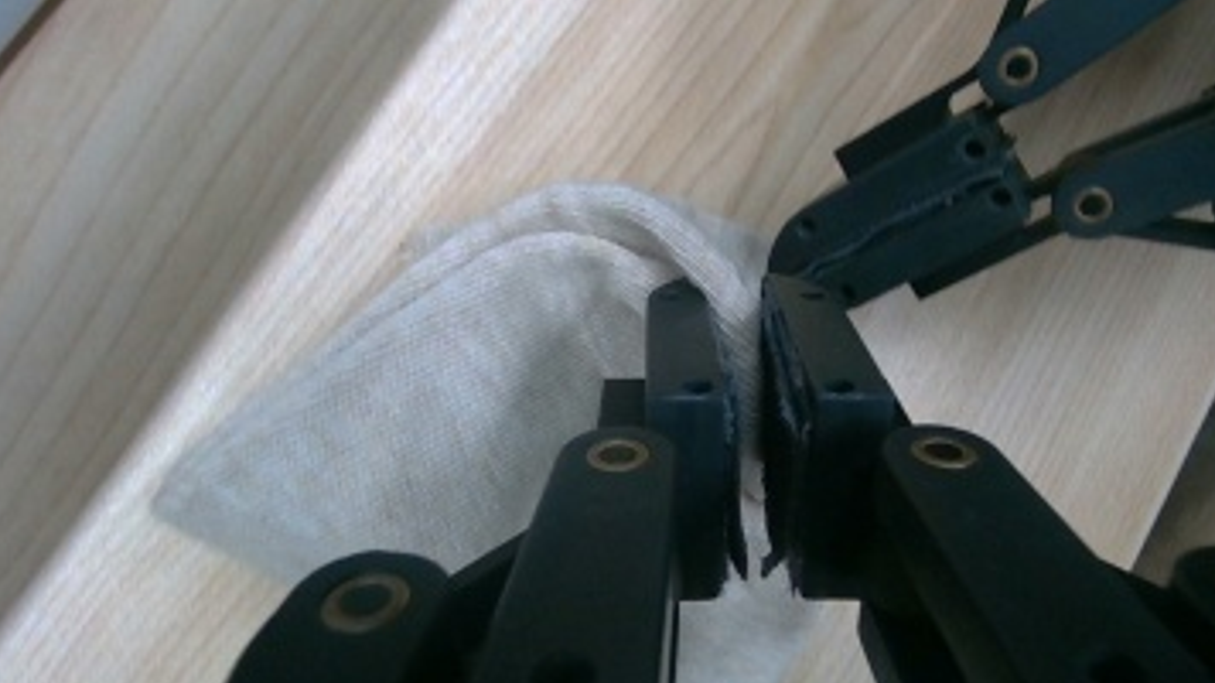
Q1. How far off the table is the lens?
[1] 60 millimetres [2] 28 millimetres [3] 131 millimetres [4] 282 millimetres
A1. 3

